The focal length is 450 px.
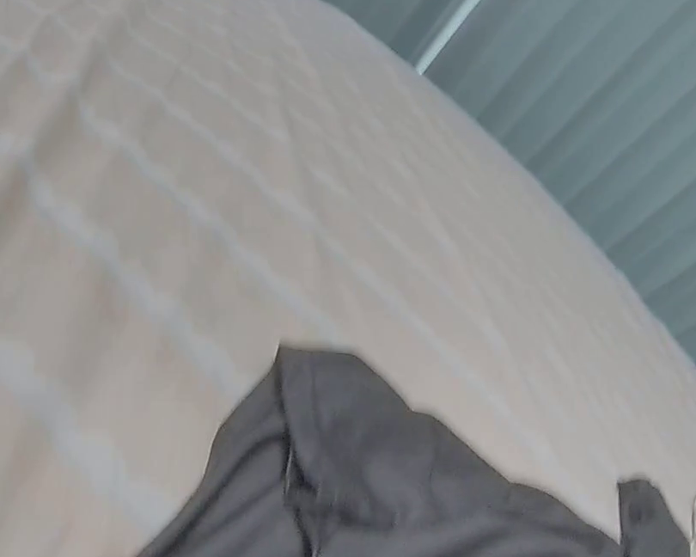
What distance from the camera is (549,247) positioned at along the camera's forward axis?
0.74 metres

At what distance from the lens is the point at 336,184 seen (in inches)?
16.17

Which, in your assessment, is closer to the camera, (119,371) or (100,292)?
(119,371)

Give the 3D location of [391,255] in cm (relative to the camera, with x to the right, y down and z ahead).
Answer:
(3.6, -1.9, 37.8)

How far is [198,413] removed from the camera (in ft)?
0.60

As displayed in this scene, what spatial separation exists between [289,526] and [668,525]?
17.46 inches

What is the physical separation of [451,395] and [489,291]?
183 millimetres

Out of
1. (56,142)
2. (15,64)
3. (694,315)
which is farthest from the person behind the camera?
(694,315)

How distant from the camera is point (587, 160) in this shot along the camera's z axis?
4.448ft

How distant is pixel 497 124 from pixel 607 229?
0.49 m

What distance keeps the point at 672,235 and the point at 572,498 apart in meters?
1.37

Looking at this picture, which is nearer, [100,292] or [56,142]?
[100,292]

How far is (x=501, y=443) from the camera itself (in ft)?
0.98

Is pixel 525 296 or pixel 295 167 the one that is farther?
pixel 525 296

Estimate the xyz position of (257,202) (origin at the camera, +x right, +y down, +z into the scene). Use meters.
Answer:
(-0.063, -0.055, 0.322)

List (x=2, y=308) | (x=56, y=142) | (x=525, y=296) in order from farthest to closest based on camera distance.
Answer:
(x=525, y=296)
(x=56, y=142)
(x=2, y=308)

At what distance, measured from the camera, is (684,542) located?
35.6cm

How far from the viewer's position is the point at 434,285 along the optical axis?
389mm

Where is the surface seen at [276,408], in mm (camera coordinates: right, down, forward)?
(-34, 60, 201)

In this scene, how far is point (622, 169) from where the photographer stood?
4.329ft

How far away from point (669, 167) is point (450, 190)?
1.11 metres

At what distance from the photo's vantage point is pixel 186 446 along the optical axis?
0.556ft

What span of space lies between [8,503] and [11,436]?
0.03 m
